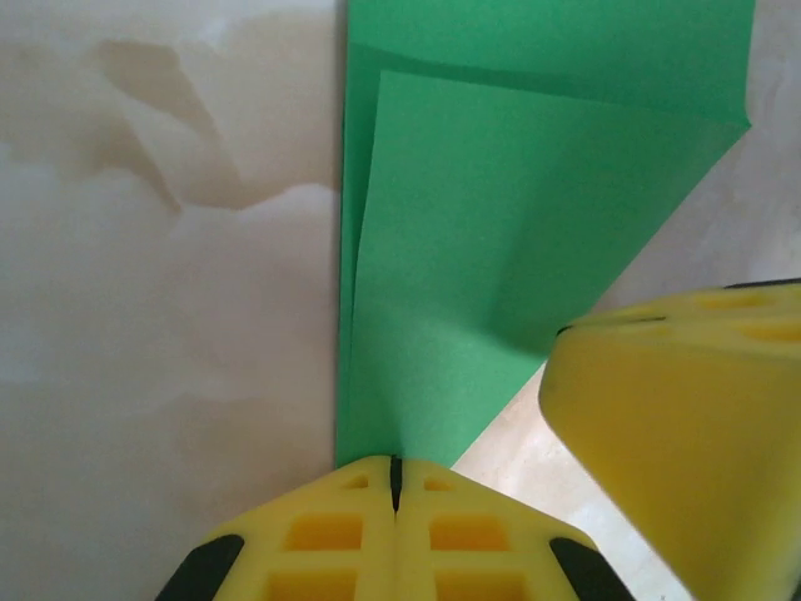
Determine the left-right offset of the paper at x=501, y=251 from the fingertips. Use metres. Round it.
0.02 metres right.
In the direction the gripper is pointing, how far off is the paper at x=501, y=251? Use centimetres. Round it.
2 centimetres.
